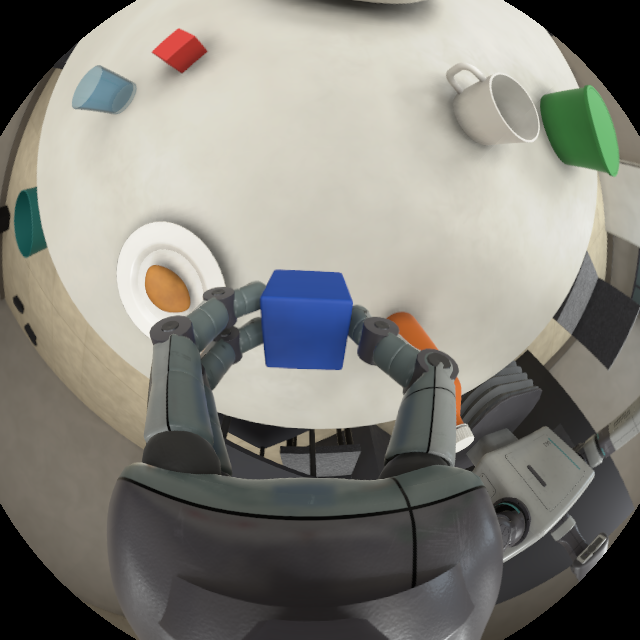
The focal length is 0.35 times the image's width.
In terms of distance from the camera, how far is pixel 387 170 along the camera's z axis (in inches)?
9.09

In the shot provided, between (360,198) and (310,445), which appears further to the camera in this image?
(310,445)

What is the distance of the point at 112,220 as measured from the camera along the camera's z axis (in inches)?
8.85

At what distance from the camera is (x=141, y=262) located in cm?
26.3

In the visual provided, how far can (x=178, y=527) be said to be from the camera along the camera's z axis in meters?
0.017

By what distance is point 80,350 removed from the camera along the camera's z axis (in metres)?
1.260

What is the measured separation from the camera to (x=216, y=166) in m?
0.216

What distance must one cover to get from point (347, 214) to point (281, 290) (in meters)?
0.199

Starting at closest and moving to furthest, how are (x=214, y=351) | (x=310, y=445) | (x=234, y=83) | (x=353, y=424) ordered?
(x=214, y=351), (x=234, y=83), (x=353, y=424), (x=310, y=445)

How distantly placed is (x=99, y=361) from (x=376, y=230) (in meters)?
2.448

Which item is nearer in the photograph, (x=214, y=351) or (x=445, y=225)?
(x=214, y=351)

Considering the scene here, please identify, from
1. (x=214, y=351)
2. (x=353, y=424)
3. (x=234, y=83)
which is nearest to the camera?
(x=214, y=351)

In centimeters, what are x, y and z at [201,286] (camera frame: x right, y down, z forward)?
(-17.5, -4.9, 29.4)

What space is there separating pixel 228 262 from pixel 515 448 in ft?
2.476

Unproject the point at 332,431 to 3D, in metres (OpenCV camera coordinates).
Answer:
(0.110, 0.981, 1.787)

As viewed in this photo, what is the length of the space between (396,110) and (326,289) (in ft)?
0.924

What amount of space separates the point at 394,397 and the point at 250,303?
0.430 meters

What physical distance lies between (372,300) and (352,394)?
8.21 inches

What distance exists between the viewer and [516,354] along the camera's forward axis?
41.8 cm

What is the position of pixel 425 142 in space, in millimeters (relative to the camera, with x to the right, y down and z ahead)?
(141, -238, 207)

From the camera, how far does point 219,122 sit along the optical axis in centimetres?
18.4

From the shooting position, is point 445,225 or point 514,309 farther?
point 514,309

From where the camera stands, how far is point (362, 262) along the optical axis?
0.968ft
